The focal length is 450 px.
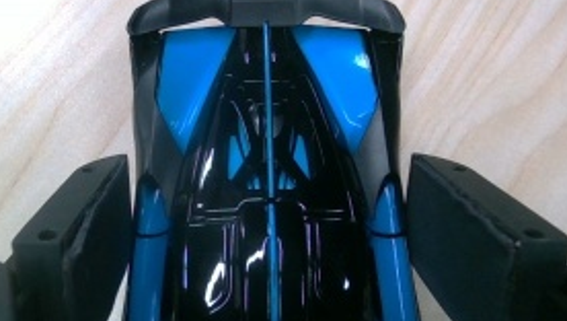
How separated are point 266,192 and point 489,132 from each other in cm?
8.6

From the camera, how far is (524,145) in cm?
14.1

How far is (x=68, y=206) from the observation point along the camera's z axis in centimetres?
7.0

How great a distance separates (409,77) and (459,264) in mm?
80

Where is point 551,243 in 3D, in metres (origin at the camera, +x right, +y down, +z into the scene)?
(0.037, 0.012, 0.067)

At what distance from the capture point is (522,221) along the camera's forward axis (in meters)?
0.072

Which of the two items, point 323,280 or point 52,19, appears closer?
point 323,280

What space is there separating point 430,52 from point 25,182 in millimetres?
133

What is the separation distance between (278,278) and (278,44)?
0.155 feet

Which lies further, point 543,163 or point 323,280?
point 543,163

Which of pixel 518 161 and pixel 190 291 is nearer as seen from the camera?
pixel 190 291

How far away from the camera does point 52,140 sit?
129 mm

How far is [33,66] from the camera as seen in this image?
5.44 inches

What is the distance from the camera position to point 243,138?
0.089 metres

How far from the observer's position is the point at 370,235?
3.51 inches

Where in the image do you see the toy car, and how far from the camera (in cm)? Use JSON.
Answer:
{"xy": [268, 219], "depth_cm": 8.5}

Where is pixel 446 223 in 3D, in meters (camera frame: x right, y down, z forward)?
(0.029, 0.011, 0.084)

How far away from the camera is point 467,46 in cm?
15.3
